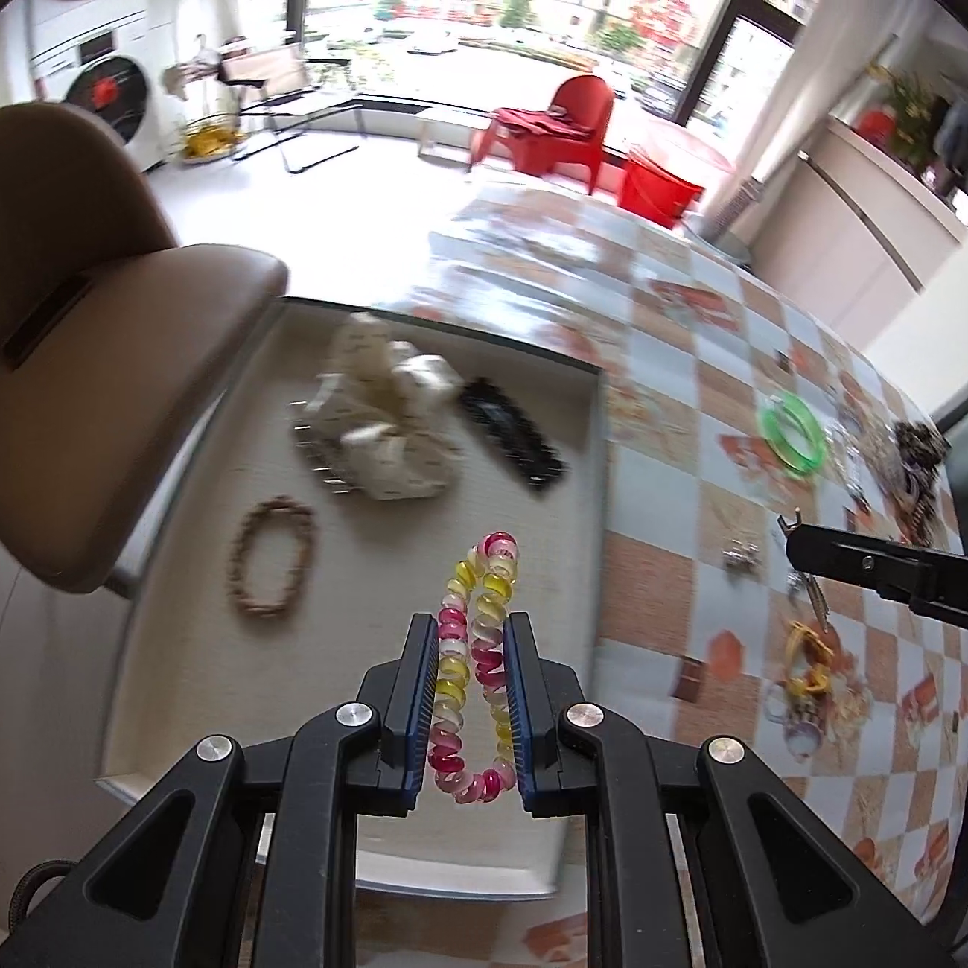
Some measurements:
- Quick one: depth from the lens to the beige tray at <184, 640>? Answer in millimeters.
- around 190 mm
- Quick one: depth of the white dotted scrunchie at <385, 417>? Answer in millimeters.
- around 240 mm
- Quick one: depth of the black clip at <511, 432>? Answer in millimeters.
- around 266 mm
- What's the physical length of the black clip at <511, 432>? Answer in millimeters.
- around 81 mm
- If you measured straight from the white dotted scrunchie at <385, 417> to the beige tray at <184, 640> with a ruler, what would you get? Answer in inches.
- around 6 in
